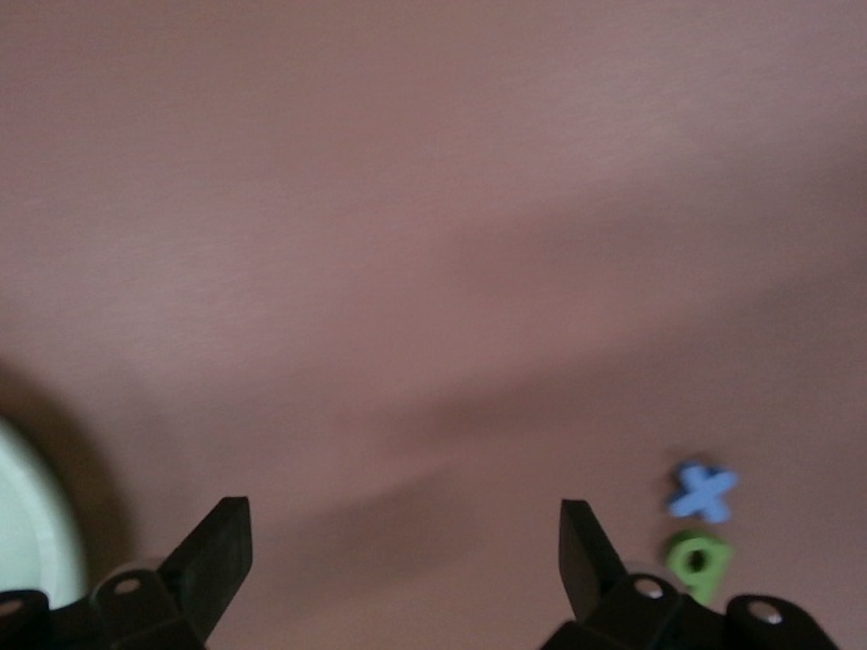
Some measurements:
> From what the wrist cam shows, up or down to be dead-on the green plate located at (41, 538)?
Down
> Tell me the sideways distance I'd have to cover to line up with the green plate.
0.151 m to the left
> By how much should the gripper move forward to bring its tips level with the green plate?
0.045 m
